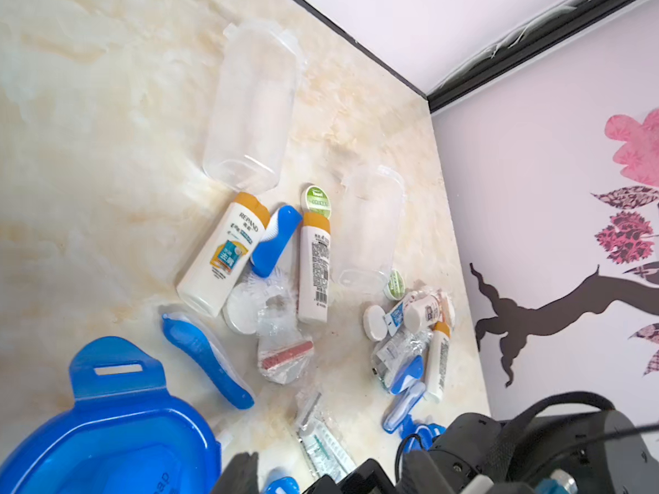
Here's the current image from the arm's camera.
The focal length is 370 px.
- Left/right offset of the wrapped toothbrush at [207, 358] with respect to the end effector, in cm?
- Approximately 9.8 cm to the left.
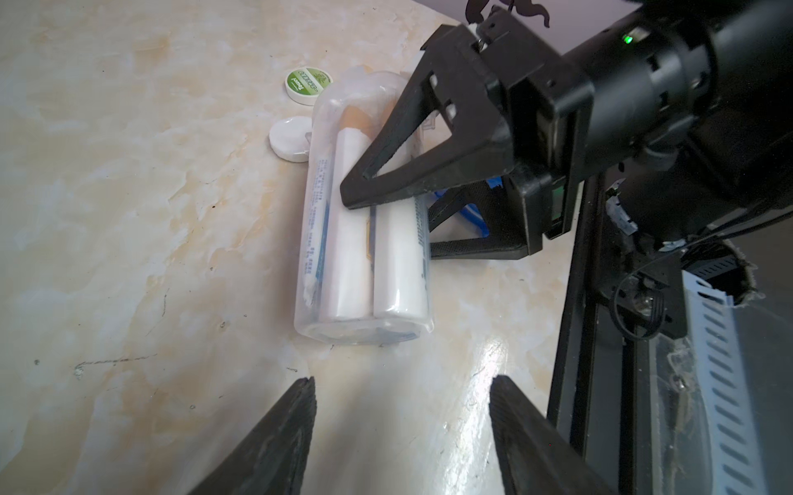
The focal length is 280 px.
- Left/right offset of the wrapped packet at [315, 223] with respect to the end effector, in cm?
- Approximately 4.1 cm to the left.
